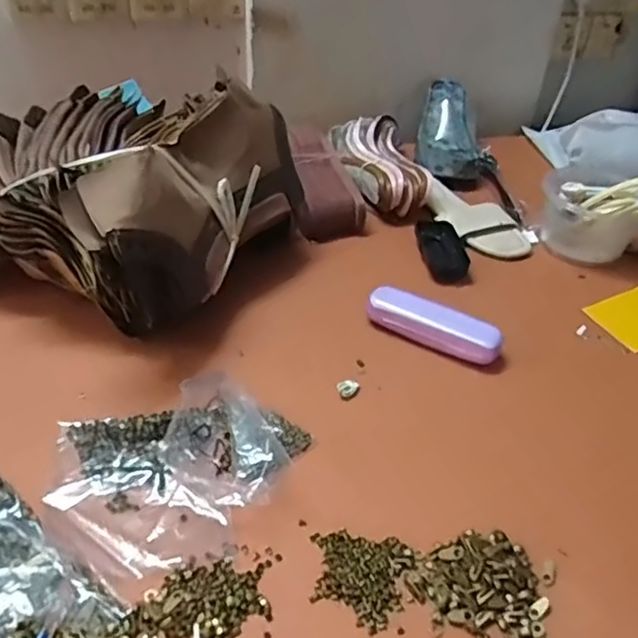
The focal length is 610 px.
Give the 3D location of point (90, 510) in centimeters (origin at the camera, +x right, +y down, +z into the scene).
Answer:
(-17.6, 14.7, 47.0)

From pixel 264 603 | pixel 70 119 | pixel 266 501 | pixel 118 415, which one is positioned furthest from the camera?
pixel 70 119

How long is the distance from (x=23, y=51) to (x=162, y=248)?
53.6 centimetres

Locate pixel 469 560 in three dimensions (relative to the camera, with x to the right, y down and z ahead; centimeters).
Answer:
(11.1, 17.8, 45.5)

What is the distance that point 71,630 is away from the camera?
1.298 feet

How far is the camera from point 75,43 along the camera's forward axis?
853 mm

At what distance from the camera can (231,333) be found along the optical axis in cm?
64.9

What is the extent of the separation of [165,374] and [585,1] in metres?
0.855

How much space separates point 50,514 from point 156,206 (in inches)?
10.23

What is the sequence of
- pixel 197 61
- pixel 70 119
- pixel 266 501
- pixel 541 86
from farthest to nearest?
1. pixel 541 86
2. pixel 197 61
3. pixel 70 119
4. pixel 266 501

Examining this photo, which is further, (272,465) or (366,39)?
(366,39)

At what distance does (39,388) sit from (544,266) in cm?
58.5

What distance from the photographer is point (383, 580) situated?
0.445 metres

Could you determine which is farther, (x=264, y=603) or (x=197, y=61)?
(x=197, y=61)

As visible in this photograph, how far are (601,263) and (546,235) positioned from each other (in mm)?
77

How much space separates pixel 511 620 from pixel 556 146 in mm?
726

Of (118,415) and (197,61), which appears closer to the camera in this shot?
(118,415)

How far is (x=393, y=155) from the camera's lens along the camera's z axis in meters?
0.881

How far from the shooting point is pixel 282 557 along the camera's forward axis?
45.6 cm

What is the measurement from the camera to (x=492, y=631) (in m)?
0.420

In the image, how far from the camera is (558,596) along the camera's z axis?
0.440 metres

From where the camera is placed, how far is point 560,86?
1022 mm

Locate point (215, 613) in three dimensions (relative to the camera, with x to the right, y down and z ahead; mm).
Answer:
(-70, 197, 414)
